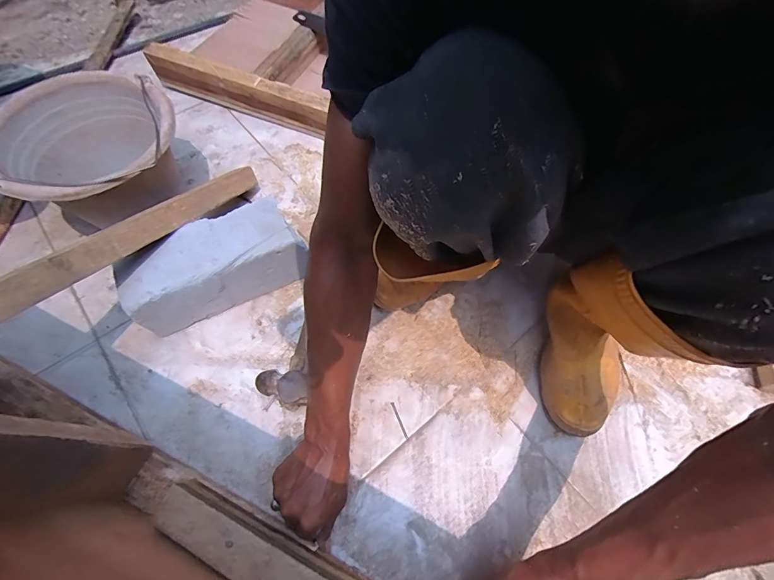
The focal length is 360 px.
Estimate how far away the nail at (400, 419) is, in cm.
49.5
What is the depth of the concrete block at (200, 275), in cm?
54.0
